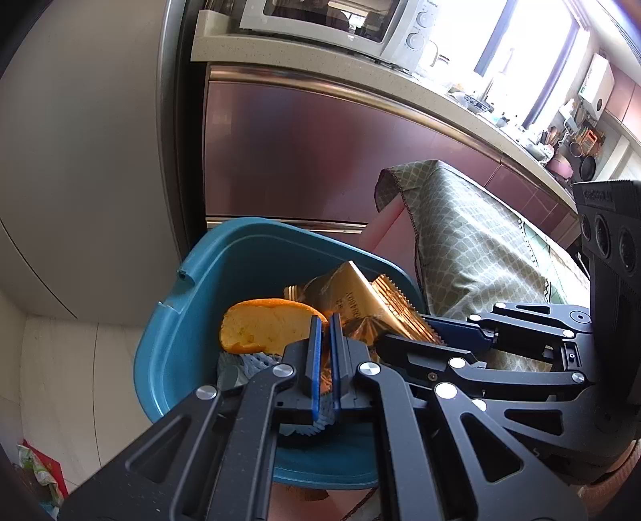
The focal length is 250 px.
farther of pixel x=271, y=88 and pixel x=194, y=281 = pixel x=271, y=88
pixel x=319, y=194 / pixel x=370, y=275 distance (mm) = 335
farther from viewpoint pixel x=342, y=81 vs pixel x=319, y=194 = pixel x=319, y=194
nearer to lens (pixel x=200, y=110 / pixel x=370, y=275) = pixel x=370, y=275
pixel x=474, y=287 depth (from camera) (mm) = 154
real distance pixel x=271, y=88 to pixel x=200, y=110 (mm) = 129
